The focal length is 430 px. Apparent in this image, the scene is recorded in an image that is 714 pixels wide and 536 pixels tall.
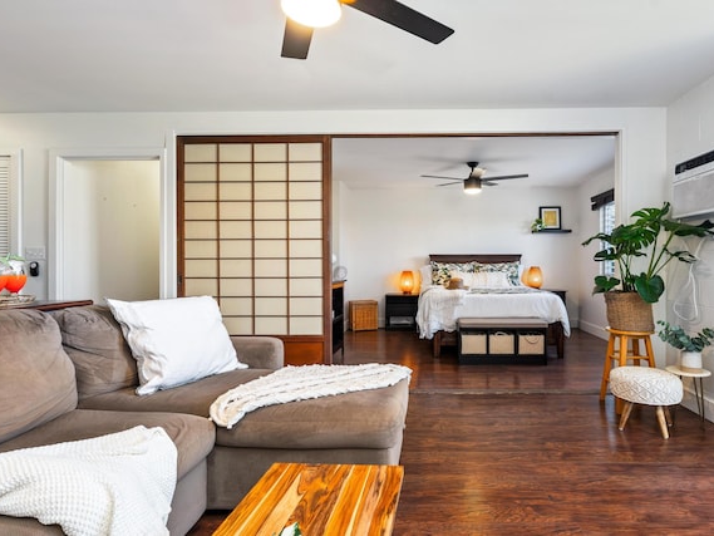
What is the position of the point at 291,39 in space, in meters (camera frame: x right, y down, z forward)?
(-0.30, -1.06, 2.02)

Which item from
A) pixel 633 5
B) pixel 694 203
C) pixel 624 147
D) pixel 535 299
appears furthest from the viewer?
pixel 535 299

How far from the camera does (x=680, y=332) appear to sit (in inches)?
110

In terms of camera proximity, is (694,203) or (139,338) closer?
(139,338)

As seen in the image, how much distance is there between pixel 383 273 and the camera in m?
7.32

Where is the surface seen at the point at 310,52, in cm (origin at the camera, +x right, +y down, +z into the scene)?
(-28, -132, 265)

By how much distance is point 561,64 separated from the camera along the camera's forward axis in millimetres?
2737

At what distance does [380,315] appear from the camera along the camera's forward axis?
23.9 feet

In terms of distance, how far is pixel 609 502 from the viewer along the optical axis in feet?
6.20

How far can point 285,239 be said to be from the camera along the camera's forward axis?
3.77m

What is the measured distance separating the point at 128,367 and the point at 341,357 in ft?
9.84

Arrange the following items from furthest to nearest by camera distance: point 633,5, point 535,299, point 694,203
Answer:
1. point 535,299
2. point 694,203
3. point 633,5

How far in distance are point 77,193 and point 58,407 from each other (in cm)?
285

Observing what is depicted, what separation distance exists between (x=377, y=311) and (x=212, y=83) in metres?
4.50

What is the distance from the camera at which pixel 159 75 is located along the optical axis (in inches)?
118

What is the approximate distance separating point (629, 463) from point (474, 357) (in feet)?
7.61

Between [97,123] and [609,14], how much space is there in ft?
12.6

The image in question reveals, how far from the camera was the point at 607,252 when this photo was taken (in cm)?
322

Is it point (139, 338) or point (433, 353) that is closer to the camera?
point (139, 338)

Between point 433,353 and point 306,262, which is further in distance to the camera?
point 433,353

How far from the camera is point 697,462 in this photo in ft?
7.44

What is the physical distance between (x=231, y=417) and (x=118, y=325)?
87 cm

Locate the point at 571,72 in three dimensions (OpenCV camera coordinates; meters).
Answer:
(1.43, -1.30, 2.84)
